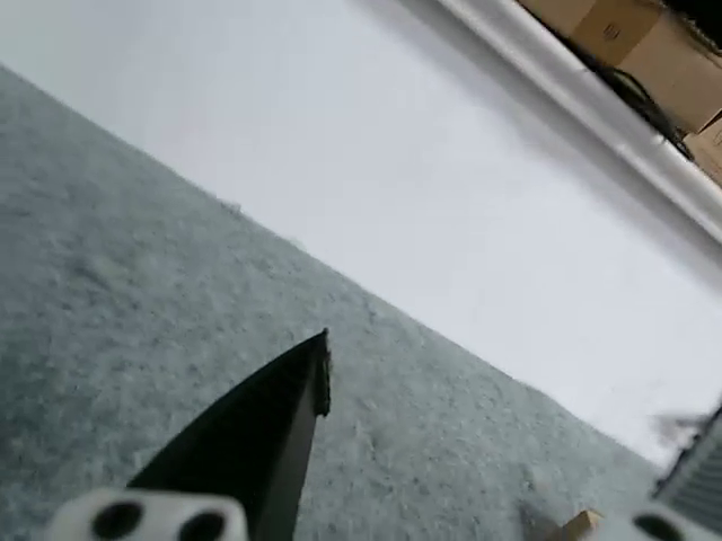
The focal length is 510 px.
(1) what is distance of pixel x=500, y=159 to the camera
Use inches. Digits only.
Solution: 17
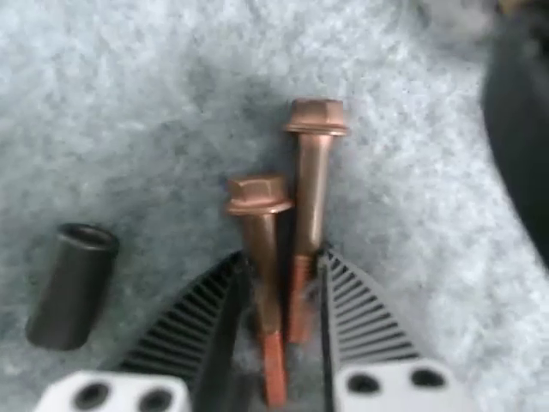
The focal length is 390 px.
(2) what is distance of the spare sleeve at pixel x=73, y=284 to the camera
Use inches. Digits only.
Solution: 4
